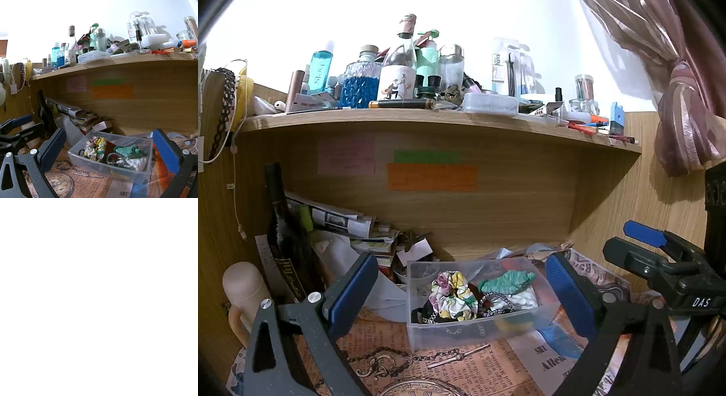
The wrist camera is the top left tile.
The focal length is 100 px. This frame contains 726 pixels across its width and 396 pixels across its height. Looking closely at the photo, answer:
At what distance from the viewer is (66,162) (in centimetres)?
33.4

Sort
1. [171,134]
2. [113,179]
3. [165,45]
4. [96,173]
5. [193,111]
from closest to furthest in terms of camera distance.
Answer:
[165,45], [113,179], [96,173], [193,111], [171,134]

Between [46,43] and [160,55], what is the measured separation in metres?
0.787

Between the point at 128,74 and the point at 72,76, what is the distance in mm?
308

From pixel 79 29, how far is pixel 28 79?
1.267ft

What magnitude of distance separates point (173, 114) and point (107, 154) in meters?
0.314

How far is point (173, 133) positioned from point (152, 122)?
122mm

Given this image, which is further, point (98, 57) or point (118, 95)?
point (118, 95)

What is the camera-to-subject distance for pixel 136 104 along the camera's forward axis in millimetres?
428

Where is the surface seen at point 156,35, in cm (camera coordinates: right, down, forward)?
(14.3, -16.4, 19.9)

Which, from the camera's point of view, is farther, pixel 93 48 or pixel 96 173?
pixel 93 48

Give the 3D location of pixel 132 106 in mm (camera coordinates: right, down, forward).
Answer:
(149, 34, 439)

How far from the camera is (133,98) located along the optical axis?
42.8 centimetres

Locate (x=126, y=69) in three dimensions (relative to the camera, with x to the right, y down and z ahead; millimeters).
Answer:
(113, -124, 415)

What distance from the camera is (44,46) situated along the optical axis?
662mm

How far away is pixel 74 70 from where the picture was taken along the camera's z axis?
0.276 metres

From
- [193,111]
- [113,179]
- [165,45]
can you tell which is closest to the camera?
[165,45]

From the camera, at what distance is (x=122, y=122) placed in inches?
18.89

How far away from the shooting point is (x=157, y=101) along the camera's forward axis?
0.379 meters

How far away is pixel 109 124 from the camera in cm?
48.0

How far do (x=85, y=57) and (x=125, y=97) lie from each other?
10.87 inches

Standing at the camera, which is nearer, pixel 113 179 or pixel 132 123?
pixel 113 179

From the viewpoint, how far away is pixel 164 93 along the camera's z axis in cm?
35.7
